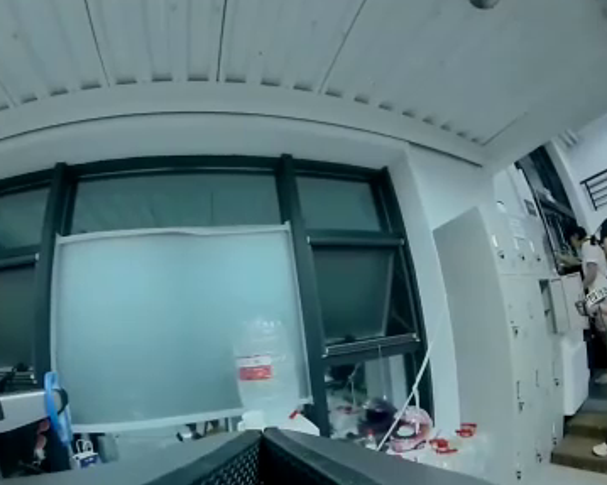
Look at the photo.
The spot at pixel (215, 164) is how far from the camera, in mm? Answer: 1815 mm
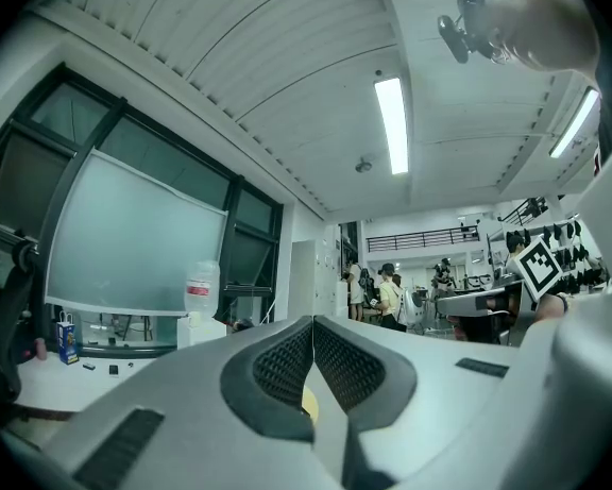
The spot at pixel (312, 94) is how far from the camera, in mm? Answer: 1158 mm
